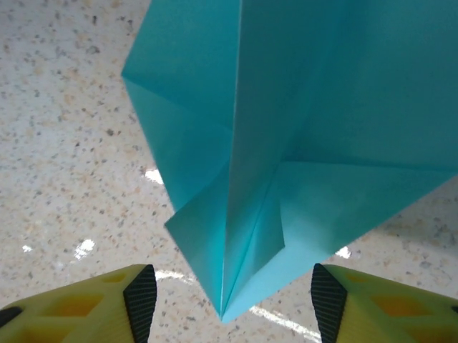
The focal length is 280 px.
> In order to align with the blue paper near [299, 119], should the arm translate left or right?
right
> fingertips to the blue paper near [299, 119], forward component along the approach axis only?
2.4 cm
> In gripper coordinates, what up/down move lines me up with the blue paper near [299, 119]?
4.7 cm up
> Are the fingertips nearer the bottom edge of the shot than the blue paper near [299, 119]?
yes
